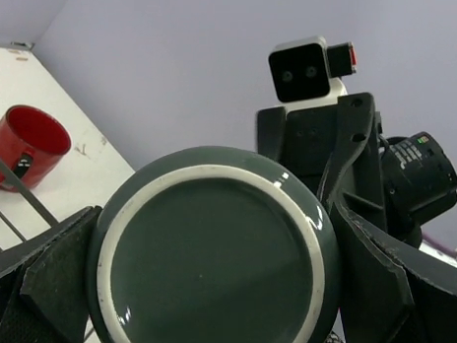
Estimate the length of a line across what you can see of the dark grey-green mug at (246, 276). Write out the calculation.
Physical size ≈ 8.0 cm
Opposite edges: (87, 276), (339, 276)
Size in pixels = 339 − 87 = 252 px
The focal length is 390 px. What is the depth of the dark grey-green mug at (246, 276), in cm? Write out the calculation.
Depth = focal length × physical size / size in pixels = 390 × 8.0 / 252 = 12.4 cm
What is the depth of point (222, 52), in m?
0.745
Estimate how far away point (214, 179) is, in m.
0.121
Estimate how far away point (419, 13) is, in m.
0.651
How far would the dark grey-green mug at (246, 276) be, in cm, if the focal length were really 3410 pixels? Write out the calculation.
Depth = focal length × physical size / size in pixels = 3410 × 8.0 / 252 = 108.3 cm
